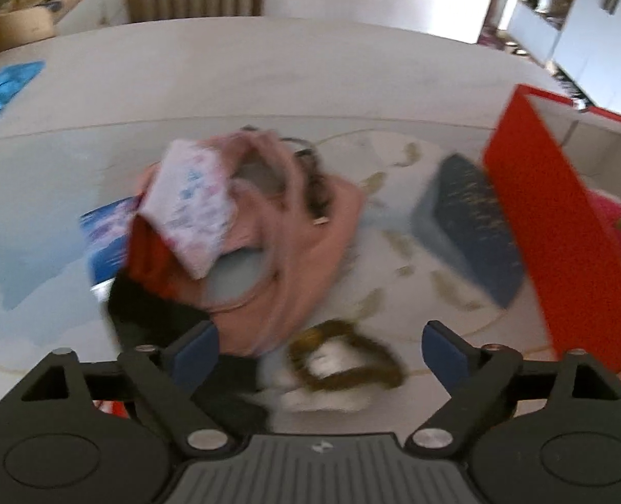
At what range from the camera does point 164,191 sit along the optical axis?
0.827ft

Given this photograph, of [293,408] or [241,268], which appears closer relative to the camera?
[293,408]

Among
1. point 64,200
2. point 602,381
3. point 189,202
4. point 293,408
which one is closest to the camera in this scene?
point 602,381

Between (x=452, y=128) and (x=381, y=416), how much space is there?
13.66 inches

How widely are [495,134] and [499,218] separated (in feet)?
0.30

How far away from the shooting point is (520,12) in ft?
7.49

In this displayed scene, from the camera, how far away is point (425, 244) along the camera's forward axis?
1.060 ft

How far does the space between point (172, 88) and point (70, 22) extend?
472 millimetres

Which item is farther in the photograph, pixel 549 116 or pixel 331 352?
pixel 549 116

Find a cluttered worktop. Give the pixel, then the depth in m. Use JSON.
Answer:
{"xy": [273, 63], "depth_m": 0.475}

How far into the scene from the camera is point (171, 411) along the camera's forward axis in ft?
0.23

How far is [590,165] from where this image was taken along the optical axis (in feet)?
1.26

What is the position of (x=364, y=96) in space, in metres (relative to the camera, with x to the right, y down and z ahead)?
(0.066, -0.191, 0.446)

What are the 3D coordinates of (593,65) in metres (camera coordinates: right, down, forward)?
(1.791, -1.163, 1.740)

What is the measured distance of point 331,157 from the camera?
1.232ft

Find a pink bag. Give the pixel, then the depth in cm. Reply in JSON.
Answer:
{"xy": [303, 242], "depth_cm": 28.2}

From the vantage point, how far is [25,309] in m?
0.25

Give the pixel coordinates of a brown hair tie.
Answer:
[350,359]

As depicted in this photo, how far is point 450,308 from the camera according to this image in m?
0.29

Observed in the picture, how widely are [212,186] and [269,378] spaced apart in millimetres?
150
